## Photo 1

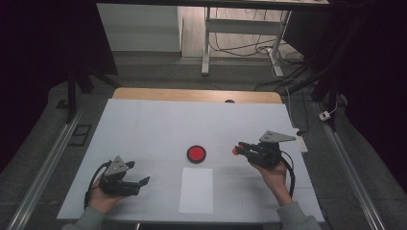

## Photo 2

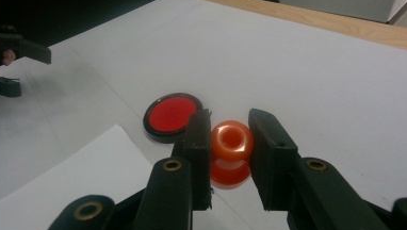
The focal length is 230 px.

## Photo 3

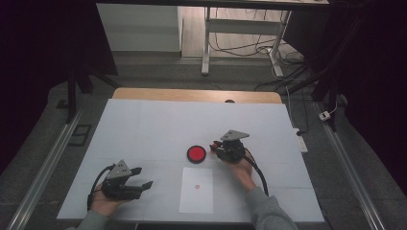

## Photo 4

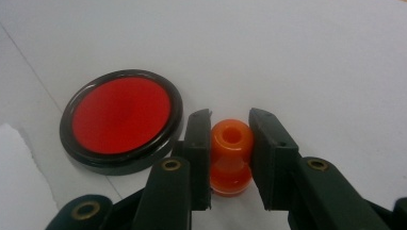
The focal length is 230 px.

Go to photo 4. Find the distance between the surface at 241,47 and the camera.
It's about 18.3 cm away.
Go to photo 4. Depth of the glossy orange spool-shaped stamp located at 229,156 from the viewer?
Looks like 8.9 cm.
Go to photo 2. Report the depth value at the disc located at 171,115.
I'd estimate 25.8 cm.
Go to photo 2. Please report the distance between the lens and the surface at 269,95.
The camera is 26.9 cm from the surface at 269,95.
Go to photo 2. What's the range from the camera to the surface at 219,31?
About 40.9 cm from the camera.
